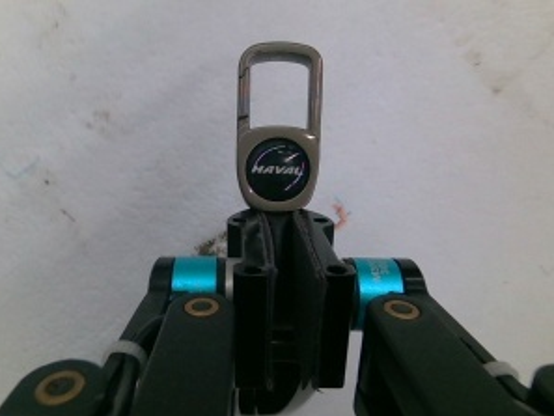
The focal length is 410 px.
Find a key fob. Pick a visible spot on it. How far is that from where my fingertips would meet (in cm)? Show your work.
Where the fingertips would meet: at (271, 250), depth ≈ 11.4 cm
Key fob: at (277, 148), depth ≈ 11.4 cm
Ahead = object depth − fingertip depth = 11.4 − 11.4 = 0.0 cm
Right of the fingertips ≈ 0.2 cm
Down from the fingertips ≈ -2.9 cm
Straight-line distance = √(ahead² + right² + down²) = √(0.0² + 0.2² + (-2.9)²) = 2.9 cm
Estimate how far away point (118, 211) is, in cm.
16.8
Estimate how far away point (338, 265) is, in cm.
8.4
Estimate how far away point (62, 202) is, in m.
0.165
